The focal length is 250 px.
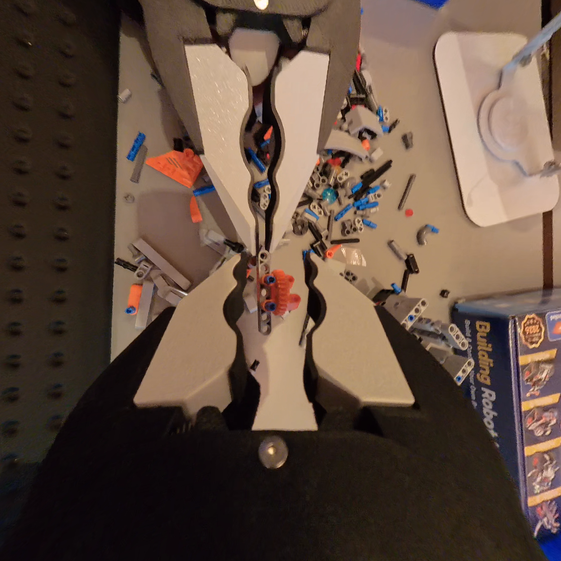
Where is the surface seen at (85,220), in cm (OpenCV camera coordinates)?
(-14.1, -4.3, 17.7)

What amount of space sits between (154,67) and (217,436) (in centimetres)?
27.7

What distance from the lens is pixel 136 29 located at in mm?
202

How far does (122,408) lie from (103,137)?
0.21 meters

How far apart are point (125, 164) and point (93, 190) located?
36 millimetres

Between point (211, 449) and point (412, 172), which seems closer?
point (211, 449)

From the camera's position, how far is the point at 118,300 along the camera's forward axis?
0.20m

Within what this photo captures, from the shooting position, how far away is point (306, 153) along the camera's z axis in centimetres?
13.4

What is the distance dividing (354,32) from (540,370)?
0.32 m

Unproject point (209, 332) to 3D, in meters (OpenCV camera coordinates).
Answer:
(-0.023, 0.017, 0.081)

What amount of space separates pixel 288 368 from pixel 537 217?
38.3cm

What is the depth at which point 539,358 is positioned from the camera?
24.2 centimetres

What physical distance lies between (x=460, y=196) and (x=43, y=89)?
0.40 meters

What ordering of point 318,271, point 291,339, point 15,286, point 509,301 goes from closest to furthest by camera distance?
point 318,271 < point 15,286 < point 291,339 < point 509,301

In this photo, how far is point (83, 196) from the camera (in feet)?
0.58

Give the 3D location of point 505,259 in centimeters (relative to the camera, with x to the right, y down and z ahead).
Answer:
(28.0, -2.6, 31.8)

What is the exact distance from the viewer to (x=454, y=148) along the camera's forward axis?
0.960 feet

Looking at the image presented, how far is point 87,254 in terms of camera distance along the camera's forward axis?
17.7cm

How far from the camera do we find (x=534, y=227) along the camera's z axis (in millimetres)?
334

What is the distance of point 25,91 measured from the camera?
0.540 feet

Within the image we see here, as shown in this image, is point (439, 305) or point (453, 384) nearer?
point (453, 384)

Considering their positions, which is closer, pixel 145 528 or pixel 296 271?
pixel 145 528

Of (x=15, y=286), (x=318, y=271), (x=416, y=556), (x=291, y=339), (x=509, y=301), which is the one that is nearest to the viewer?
(x=416, y=556)
